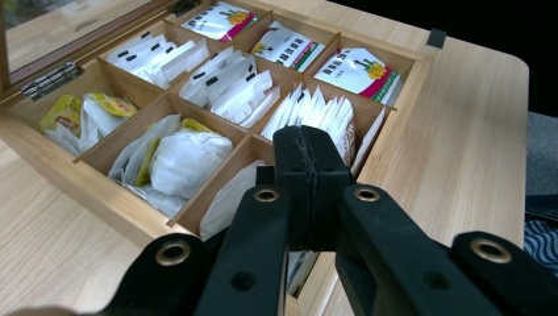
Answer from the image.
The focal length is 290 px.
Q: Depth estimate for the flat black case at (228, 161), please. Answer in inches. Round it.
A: No flat black case in view
Q: At which pixel can you see a wooden divider, and how far away, in inches?
A: (224, 163), 6 in
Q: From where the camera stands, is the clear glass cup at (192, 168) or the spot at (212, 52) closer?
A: Not in frame
Q: In this picture, how far from the camera is the white tea bag at (296, 262)? Answer in inches. Round it.
A: Roughly 6 in
